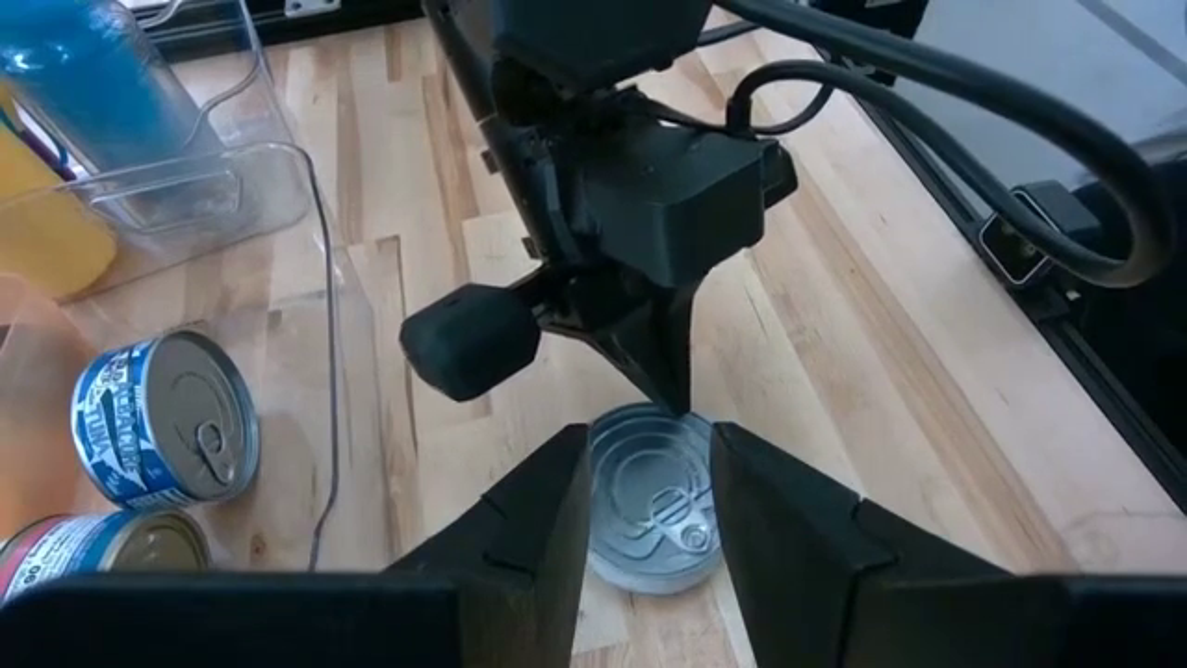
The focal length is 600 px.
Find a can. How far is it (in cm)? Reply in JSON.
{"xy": [162, 411], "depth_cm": 26.3}
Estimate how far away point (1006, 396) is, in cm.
32.7
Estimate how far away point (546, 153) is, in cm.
21.7
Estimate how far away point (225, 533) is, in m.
0.31
